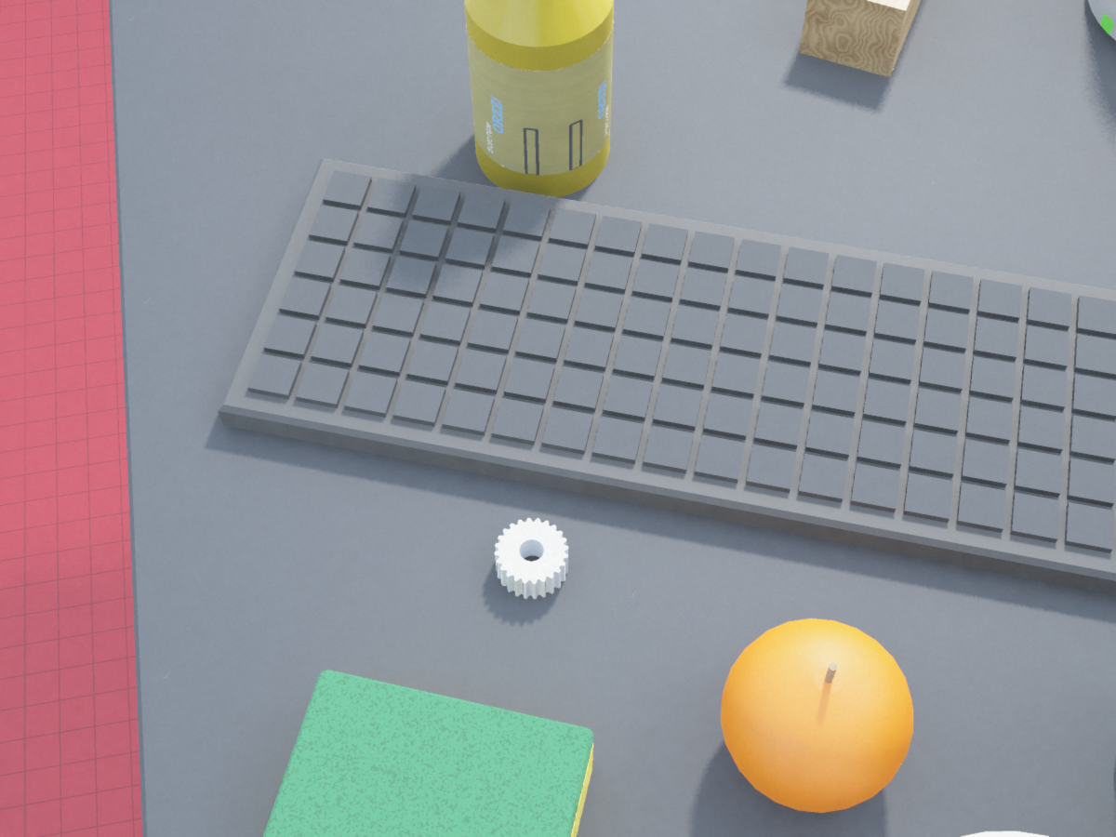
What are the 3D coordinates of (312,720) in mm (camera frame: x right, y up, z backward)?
(-79, -97, -495)

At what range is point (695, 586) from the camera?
0.554 meters

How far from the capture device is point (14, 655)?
5.131ft

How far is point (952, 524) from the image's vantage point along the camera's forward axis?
0.551 meters

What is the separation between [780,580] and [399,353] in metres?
0.167

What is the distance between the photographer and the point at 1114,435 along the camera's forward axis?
567 millimetres

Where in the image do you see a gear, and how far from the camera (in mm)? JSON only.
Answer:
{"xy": [528, 545], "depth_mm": 554}

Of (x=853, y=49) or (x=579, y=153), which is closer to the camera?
(x=579, y=153)

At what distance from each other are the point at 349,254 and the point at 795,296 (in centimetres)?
17.9

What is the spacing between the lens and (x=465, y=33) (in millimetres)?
706

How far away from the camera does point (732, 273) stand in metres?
0.612

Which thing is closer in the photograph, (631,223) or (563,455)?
(563,455)

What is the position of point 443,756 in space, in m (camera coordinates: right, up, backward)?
(-0.036, -0.107, -0.488)

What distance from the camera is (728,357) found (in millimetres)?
587

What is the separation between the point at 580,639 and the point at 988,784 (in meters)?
0.145

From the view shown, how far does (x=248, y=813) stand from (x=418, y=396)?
16.3 cm

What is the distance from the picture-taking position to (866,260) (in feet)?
2.006

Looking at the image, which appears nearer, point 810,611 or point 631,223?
point 810,611
